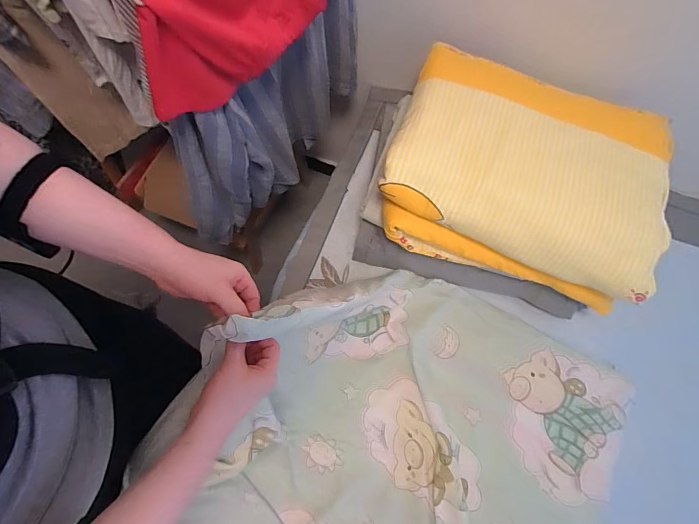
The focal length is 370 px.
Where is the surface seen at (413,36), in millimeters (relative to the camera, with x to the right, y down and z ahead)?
(166, -589, 965)

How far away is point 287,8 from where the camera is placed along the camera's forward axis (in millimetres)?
563

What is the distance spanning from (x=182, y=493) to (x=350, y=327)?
50.6 centimetres

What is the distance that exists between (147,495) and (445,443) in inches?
22.50

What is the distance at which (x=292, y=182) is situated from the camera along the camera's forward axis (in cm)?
93.3

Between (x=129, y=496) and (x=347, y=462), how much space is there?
510 millimetres

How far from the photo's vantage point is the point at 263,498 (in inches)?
27.83

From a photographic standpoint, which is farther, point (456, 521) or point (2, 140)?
point (456, 521)

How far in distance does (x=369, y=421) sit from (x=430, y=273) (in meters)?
0.353

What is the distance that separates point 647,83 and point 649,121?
475mm

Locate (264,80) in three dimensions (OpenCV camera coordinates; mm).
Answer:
(-146, -311, 633)

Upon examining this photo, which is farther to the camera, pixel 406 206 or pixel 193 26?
pixel 406 206

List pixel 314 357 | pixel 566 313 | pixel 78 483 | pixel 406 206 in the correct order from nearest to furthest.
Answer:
pixel 78 483, pixel 406 206, pixel 314 357, pixel 566 313

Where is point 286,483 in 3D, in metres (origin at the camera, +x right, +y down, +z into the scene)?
(-0.124, 0.435, 0.725)

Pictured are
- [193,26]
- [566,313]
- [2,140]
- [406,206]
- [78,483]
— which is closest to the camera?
[2,140]

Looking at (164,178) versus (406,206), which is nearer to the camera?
(406,206)

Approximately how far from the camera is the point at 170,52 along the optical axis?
43.7cm

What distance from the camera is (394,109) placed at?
84.3cm

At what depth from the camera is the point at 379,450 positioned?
76.7 cm

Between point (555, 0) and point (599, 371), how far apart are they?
865 millimetres

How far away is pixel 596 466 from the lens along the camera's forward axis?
769mm

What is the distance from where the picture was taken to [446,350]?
2.705ft

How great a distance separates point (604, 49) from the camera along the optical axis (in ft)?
3.215
